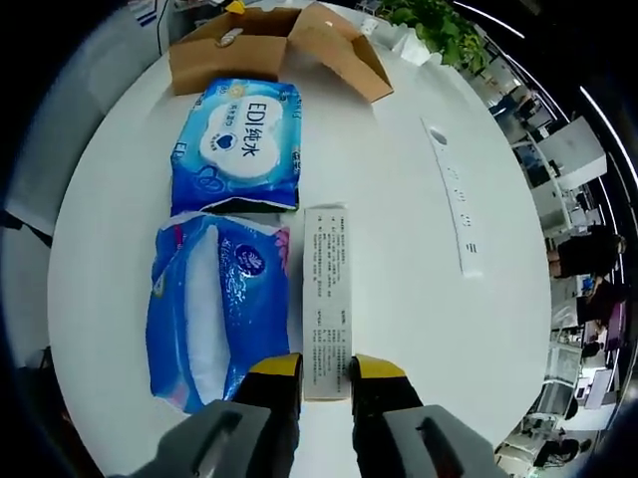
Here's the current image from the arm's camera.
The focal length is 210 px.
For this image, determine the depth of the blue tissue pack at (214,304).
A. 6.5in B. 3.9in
B. 3.9in
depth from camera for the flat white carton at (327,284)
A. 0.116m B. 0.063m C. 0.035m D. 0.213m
A. 0.116m
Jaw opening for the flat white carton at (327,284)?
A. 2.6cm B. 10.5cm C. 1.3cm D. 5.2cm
A. 2.6cm
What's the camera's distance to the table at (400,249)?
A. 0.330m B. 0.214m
B. 0.214m
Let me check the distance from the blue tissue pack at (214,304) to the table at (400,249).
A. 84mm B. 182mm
B. 182mm
